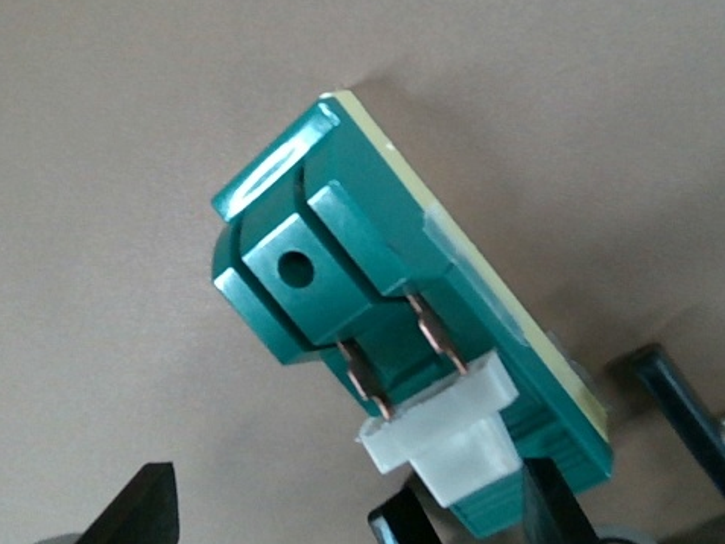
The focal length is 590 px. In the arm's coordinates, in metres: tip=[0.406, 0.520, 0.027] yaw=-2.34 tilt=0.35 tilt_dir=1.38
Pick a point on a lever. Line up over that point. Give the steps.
Lever: pixel (447, 444)
Going straight down, the gripper lands at: (380, 416)
Offset right in the image ≈ 0.030 m
Offset up in the image ≈ 0.025 m (measured parallel to the ground, though from here the point appears below the landing spot)
Image right, in the arm's axes = (cos(yaw), sin(yaw)) = (cos(-2.34), sin(-2.34)) = (-0.696, -0.718)
Image up, in the arm's axes = (-sin(yaw), cos(yaw)) = (0.718, -0.696)
Move = offset right × image right + offset up × image up = 0.030 × (-0.696, -0.718) + 0.025 × (0.718, -0.696) = (-0.003, -0.039) m
Target = tip + move = (0.406, 0.520) + (-0.003, -0.039) = (0.403, 0.481) m
Distance to move = √((-0.003)² + (-0.039)²) = 0.039 m
Lined up before moving (within 0.02 m)? 0.039 ≥ 0.02, so no
